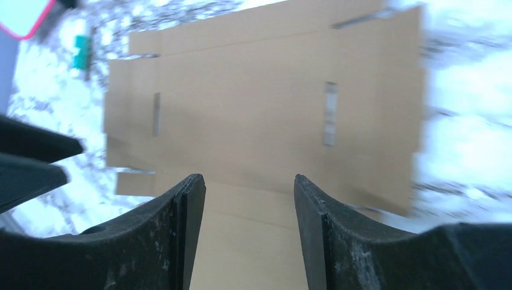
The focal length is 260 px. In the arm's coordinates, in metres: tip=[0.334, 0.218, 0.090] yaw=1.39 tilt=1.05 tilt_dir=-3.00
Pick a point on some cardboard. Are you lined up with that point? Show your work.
Cardboard: at (242, 74)
Spot straight below the gripper: (298, 177)
Error right in the image ≈ -0.051 m
Error up in the image ≈ 0.096 m
Image right, in the arm's axes = (cos(yaw), sin(yaw)) = (cos(1.39), sin(1.39)) = (0.180, 0.984)
Image up, in the arm's axes = (-sin(yaw), cos(yaw)) = (-0.984, 0.180)
Move = error right × image right + error up × image up = -0.051 × (0.180, 0.984) + 0.096 × (-0.984, 0.180) = (-0.104, -0.033) m
New position = tip + move = (0.334, 0.218) + (-0.104, -0.033) = (0.230, 0.185) m
Length of the move = √((-0.104)² + (-0.033)²) = 0.109 m
Lined up (within 0.02 m)? 0.109 ≥ 0.02, so no
